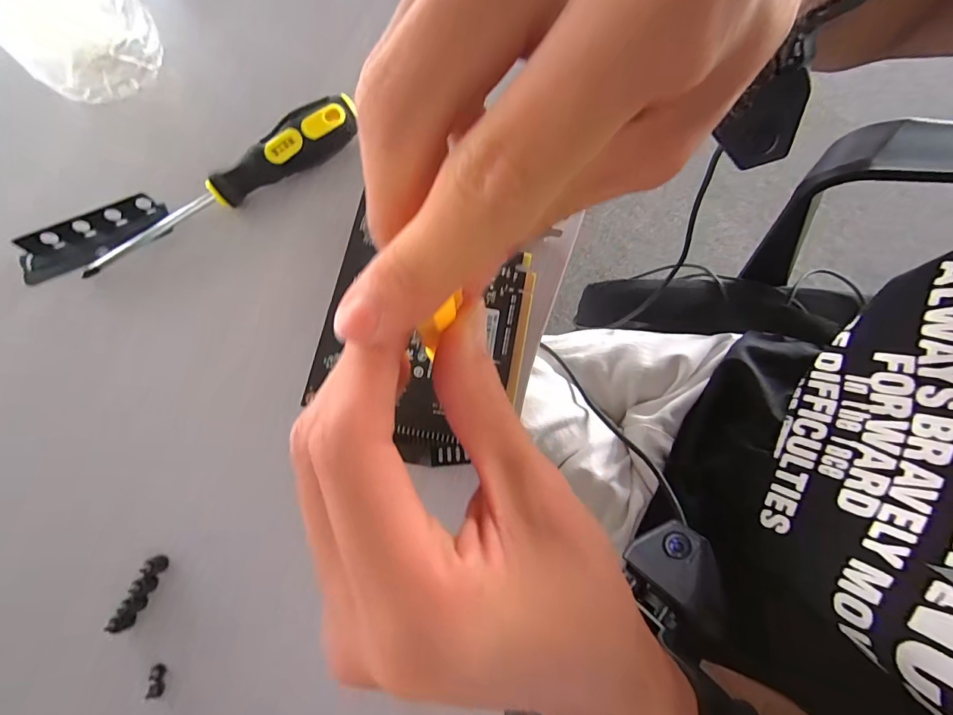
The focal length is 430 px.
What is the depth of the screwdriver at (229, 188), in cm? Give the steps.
Edges: (83, 272), (357, 129)
Physical span across the view ≈ 19.9 cm
Span in the image = √((357 − 83)² + (272 − 129)²) = 309 px
Distance = focal length × physical span ÷ span in the image = 430 × 19.9 ÷ 309 = 27.7 cm
